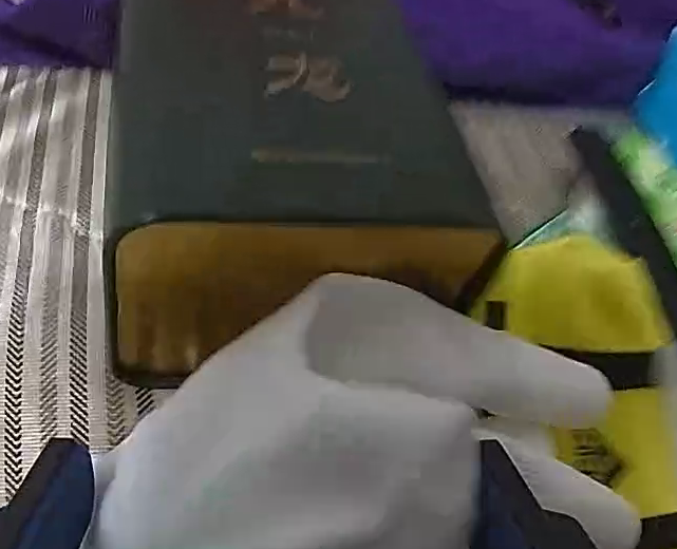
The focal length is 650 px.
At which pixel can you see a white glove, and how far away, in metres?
(327,436), 0.100 metres

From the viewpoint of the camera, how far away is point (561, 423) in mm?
139

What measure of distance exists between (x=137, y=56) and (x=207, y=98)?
0.02 m

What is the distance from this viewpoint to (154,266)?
112 mm

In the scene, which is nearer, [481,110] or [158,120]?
[158,120]

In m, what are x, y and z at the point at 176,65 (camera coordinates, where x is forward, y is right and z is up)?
(0.126, -0.033, 0.043)

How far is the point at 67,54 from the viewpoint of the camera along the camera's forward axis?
7.96 inches

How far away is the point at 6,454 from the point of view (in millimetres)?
130

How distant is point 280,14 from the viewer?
0.480 feet

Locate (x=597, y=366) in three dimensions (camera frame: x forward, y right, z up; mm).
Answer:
(158, 67, -24)

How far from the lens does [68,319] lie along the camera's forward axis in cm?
15.4

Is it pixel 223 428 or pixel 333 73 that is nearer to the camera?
pixel 223 428

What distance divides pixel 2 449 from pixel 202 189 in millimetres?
79

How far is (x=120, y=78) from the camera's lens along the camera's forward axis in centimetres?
12.5

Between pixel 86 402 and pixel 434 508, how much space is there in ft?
0.28

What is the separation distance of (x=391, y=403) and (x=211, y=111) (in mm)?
64

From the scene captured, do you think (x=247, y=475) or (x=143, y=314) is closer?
(x=247, y=475)

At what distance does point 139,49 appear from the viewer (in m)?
0.13
